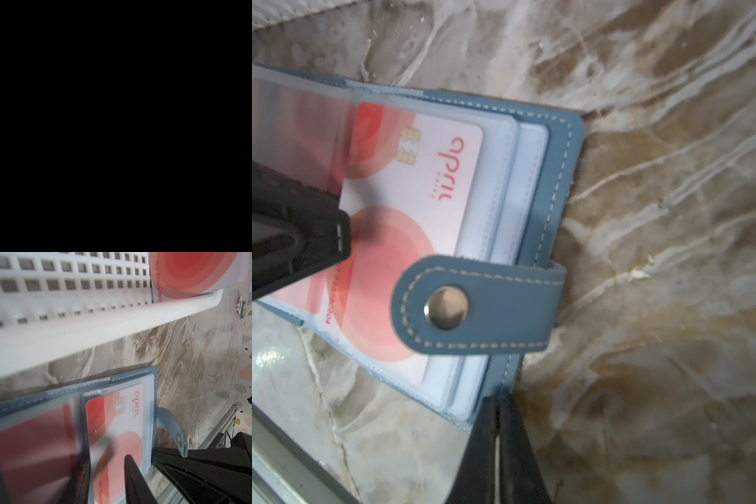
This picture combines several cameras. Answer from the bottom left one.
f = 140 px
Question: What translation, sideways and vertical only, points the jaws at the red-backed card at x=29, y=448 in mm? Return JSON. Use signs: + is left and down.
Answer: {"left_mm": 39, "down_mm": -28}

